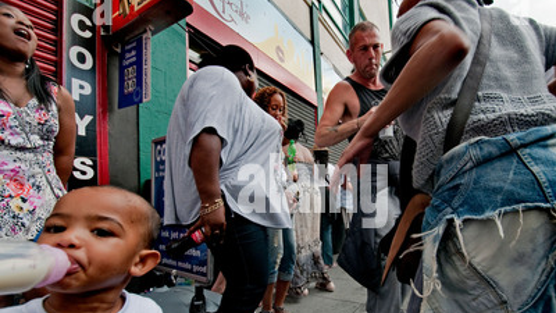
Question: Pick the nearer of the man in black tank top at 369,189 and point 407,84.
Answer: point 407,84

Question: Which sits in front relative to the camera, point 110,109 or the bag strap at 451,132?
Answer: bag strap at 451,132

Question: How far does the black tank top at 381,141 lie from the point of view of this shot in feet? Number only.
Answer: 6

